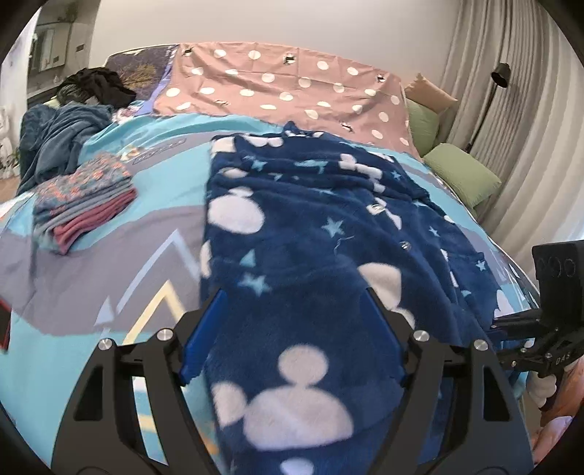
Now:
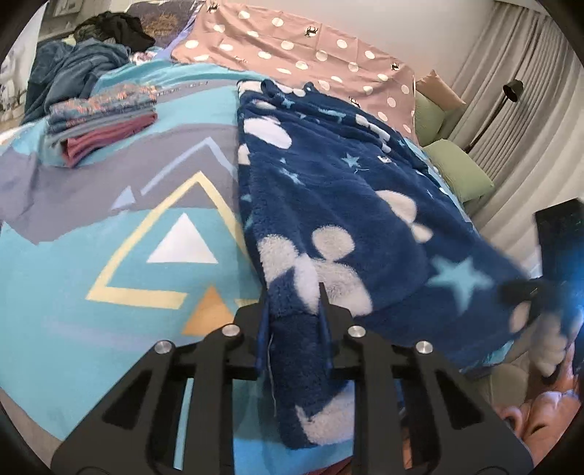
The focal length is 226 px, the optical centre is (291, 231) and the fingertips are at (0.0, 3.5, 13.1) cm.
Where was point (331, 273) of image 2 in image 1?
[301, 401]
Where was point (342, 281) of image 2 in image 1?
[316, 408]
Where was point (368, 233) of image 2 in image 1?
[345, 345]
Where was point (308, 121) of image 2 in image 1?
[284, 182]
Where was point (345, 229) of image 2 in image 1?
[317, 344]
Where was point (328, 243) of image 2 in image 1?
[297, 365]
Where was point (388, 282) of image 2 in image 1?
[370, 402]
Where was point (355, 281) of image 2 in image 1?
[332, 405]
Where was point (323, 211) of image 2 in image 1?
[292, 323]
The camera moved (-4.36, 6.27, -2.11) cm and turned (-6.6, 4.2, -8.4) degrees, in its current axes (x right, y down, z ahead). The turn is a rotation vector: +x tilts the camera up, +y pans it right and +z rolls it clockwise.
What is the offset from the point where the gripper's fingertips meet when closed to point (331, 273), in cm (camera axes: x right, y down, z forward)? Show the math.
Same point in image 1: (301, 401)
Lens distortion: too large to triangulate
Depth by eye ≈ 13.7 cm
Right of the camera = (x − centre x) × depth / focal length = (331 − 291) × 13.7 / 226 = 2.4 cm
Down from the camera = (y − centre y) × depth / focal length = (273 − 231) × 13.7 / 226 = 2.5 cm
Offset = (right, down, depth) − fingertips = (2.4, 2.5, 13.7) − (0.0, 3.5, 13.1) = (2.4, -1.0, 0.6) cm
Between the fingers? maybe
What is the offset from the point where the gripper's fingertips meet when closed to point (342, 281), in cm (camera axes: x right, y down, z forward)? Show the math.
Same point in image 1: (316, 408)
Lens distortion: too large to triangulate
Depth by eye ≈ 13.6 cm
Right of the camera ≈ 3.2 cm
Down from the camera ≈ 3.1 cm
Offset = (right, down, depth) − fingertips = (3.2, 3.1, 13.6) − (0.0, 3.5, 13.1) = (3.2, -0.4, 0.5) cm
Between the fingers? maybe
